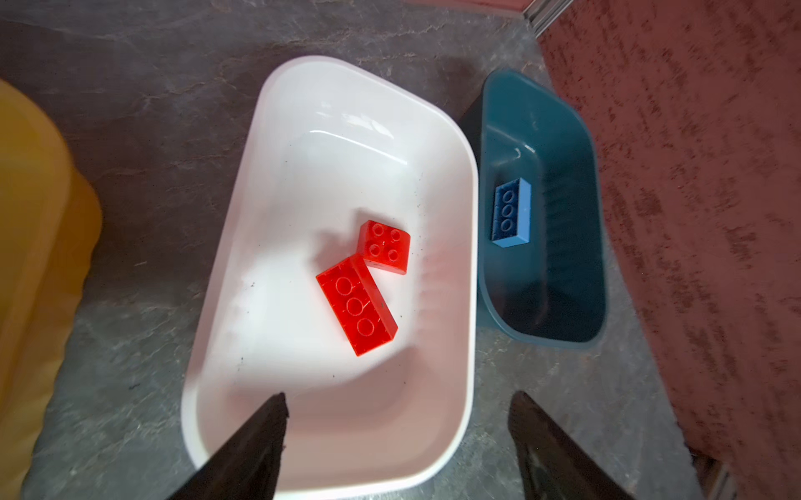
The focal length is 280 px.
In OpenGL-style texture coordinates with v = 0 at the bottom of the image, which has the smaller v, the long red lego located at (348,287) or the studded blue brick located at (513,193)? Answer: the long red lego
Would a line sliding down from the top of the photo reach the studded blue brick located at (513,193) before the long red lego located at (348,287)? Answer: yes
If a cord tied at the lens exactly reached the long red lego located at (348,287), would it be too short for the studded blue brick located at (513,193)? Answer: yes
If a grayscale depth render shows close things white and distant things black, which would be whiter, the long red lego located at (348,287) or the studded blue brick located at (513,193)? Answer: the long red lego
